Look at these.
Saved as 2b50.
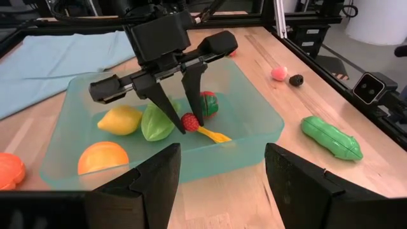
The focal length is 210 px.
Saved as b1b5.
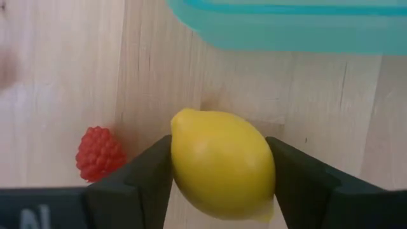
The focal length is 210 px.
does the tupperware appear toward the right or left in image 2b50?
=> Right
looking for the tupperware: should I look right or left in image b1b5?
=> Right
